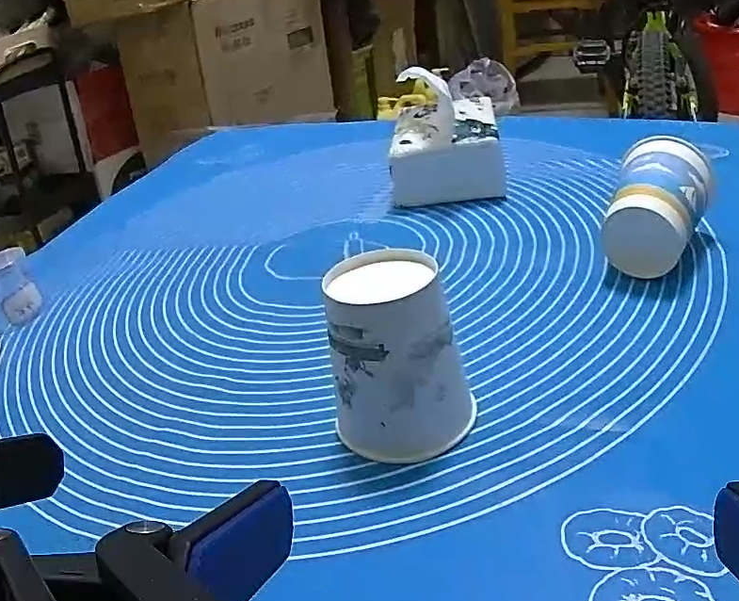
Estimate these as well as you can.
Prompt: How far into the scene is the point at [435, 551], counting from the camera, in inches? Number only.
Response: 10.2

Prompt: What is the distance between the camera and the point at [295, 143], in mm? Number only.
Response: 774

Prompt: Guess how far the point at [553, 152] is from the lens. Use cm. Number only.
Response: 62.1

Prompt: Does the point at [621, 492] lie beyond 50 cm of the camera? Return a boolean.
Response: False

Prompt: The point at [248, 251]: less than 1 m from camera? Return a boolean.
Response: True

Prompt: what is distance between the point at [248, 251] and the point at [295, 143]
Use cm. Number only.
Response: 27.6

